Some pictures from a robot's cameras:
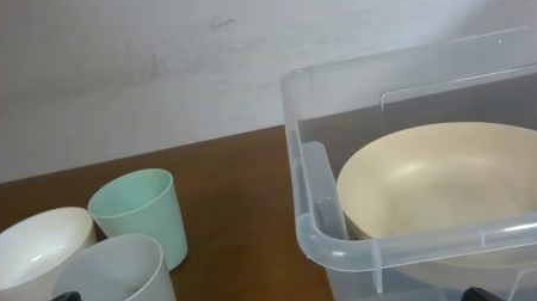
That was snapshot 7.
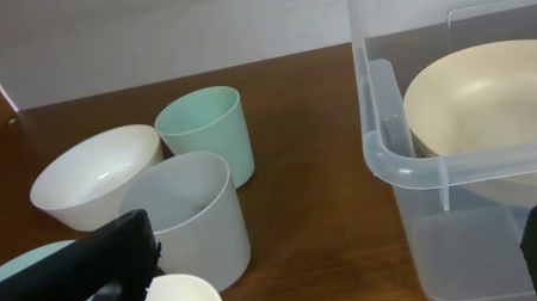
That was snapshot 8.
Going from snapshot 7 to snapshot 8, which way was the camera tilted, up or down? down
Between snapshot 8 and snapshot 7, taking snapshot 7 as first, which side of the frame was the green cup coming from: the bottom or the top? the bottom
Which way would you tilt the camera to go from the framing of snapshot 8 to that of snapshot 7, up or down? up
